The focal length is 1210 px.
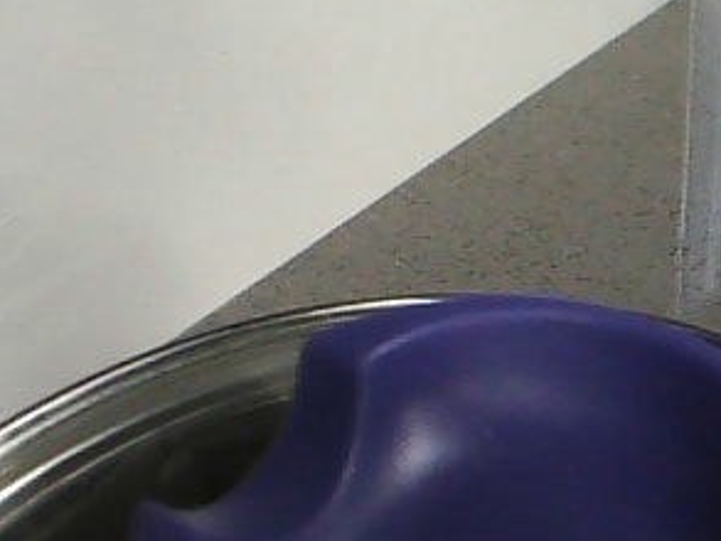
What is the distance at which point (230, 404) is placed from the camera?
0.180 meters

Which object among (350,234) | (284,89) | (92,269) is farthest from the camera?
(350,234)

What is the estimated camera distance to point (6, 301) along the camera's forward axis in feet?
1.389

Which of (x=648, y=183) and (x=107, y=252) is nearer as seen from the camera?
(x=107, y=252)

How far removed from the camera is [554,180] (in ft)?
1.849

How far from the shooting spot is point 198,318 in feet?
1.623

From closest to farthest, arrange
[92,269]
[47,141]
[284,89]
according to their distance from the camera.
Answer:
[47,141] < [92,269] < [284,89]

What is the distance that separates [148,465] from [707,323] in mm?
397

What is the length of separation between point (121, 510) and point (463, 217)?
455 millimetres

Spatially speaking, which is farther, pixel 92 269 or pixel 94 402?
pixel 92 269

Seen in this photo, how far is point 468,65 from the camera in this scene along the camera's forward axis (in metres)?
0.564

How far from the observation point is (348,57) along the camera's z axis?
500 millimetres

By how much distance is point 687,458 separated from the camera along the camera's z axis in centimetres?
10.3

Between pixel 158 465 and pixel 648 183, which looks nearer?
pixel 158 465

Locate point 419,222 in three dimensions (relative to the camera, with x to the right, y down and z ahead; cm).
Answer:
(2.6, -2.1, 54.3)

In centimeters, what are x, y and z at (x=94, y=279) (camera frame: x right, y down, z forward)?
(-9.3, 0.2, 44.8)

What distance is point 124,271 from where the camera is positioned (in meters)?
0.456

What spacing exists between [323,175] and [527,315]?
41.0 cm

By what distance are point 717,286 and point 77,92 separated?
25.9 cm

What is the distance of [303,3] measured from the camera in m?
0.469

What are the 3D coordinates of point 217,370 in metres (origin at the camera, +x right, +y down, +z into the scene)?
(-0.021, 0.014, 0.184)

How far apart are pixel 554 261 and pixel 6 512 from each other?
366 mm

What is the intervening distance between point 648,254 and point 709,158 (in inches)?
3.50
